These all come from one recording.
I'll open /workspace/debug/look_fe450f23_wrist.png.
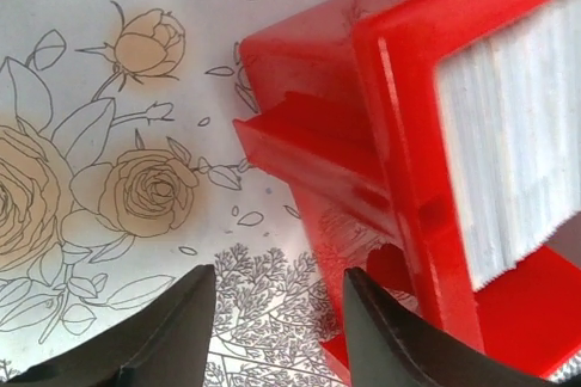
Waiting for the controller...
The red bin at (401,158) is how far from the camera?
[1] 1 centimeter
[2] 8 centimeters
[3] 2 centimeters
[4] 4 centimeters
2
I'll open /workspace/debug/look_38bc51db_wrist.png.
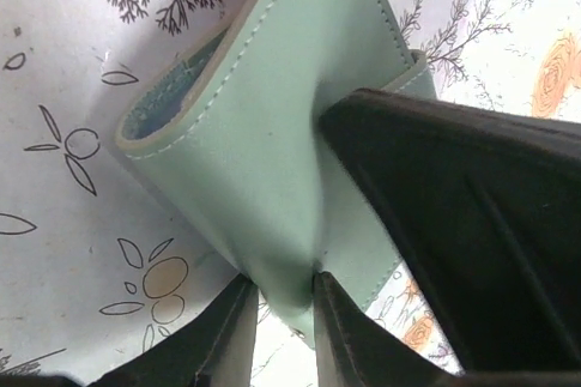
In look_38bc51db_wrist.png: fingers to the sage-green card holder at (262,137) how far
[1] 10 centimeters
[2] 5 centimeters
2
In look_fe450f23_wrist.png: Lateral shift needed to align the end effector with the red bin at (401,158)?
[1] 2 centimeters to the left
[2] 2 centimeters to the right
2
